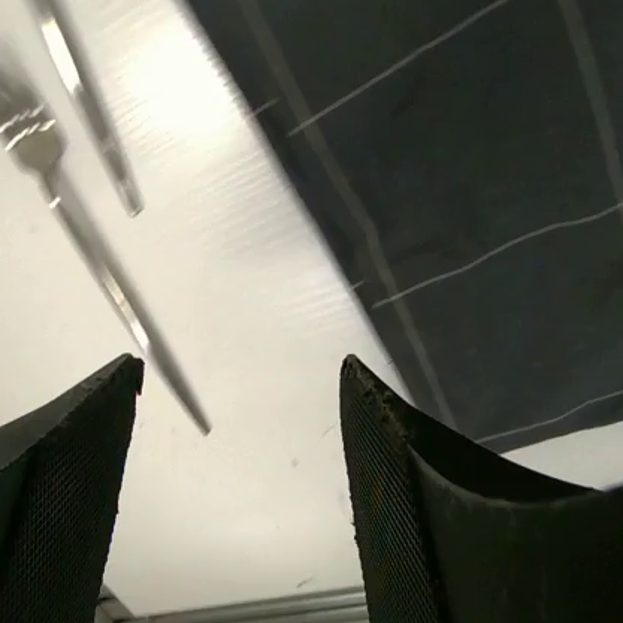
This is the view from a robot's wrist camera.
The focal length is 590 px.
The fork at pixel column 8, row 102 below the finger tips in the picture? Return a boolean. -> false
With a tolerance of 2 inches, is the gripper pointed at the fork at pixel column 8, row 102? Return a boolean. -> false
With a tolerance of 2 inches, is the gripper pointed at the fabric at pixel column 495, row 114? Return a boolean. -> false
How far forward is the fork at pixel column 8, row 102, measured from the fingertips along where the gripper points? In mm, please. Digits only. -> 149
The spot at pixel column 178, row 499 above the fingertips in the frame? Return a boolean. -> false
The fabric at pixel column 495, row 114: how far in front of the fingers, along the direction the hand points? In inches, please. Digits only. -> 4.3
